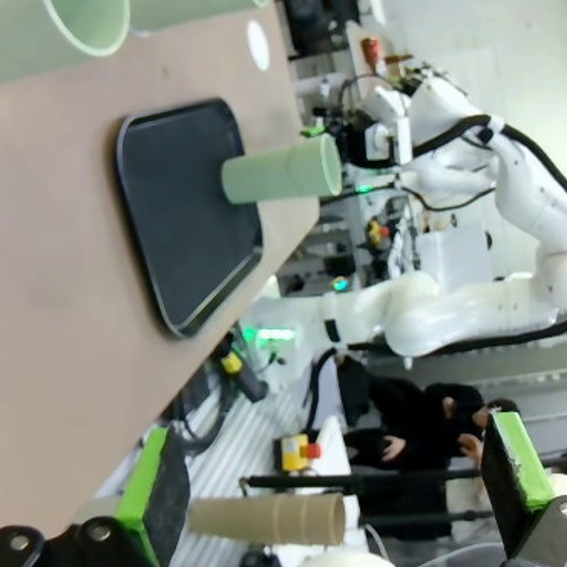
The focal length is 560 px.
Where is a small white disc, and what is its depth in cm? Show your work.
Pixel: (256, 42)
Edges: (250, 20), (267, 70)
Size in pixels = √((267 − 250)² + (70 − 20)²) = 53 px
True size ≈ 10.3 cm
Distance = focal length × true size ÷ size in pixels = 560 × 10.3 ÷ 53 = 108.8 cm
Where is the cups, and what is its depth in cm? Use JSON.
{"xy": [5, 25], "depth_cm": 26.4}
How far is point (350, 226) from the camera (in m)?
2.58
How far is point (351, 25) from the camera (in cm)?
226.6
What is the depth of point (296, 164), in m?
0.75
